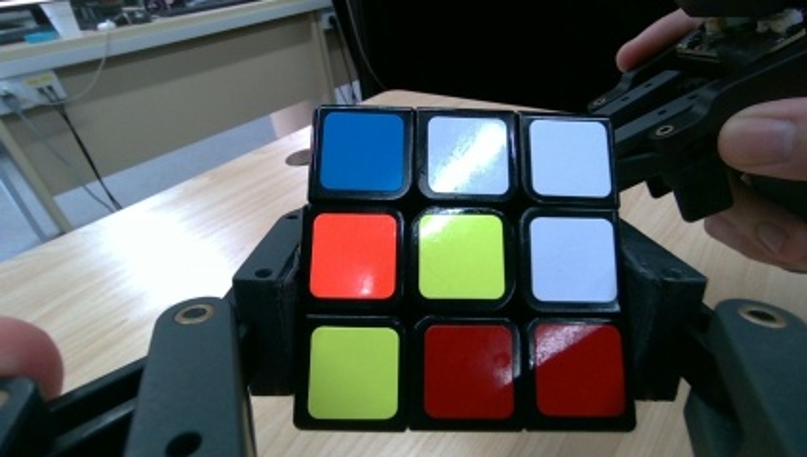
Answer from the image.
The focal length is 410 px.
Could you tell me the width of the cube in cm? ~5.9 centimetres
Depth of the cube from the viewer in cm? ~7.5 centimetres
